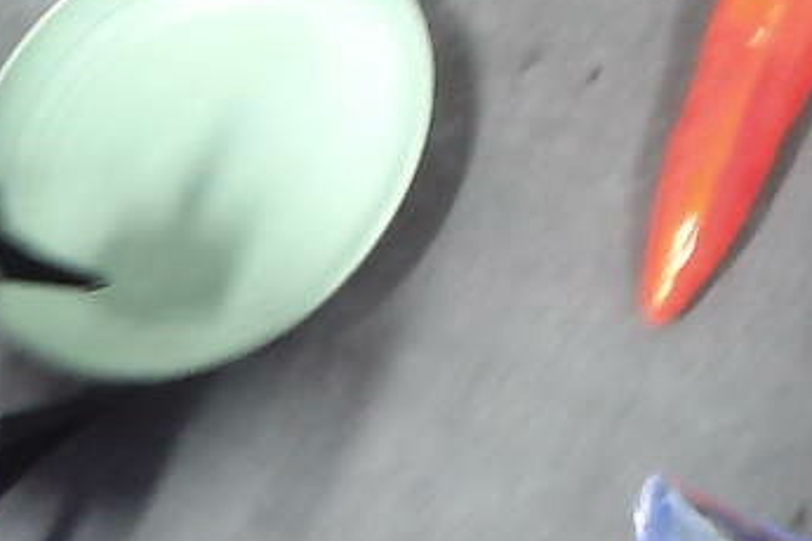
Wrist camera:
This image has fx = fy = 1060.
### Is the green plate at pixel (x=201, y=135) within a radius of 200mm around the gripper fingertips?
No.

